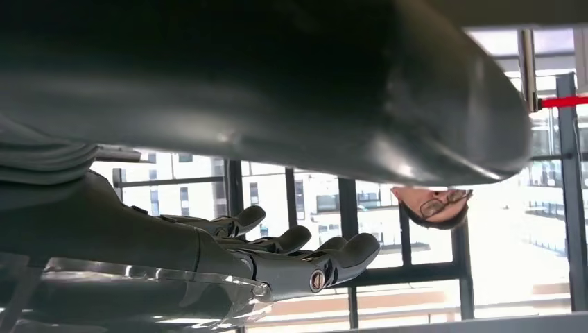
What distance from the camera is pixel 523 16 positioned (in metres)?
0.243
